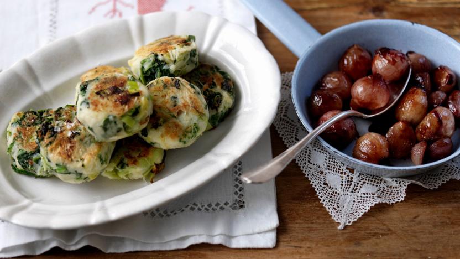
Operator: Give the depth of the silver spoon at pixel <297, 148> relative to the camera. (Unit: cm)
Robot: 66.4 centimetres
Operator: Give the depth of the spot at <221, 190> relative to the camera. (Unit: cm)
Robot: 69.8 centimetres
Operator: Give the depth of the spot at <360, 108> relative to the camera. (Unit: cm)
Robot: 73.0 centimetres
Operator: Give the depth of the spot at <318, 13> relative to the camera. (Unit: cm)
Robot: 88.1 centimetres
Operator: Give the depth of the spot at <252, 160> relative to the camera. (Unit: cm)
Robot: 72.2 centimetres
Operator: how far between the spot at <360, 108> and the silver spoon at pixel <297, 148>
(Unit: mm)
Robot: 104 millimetres
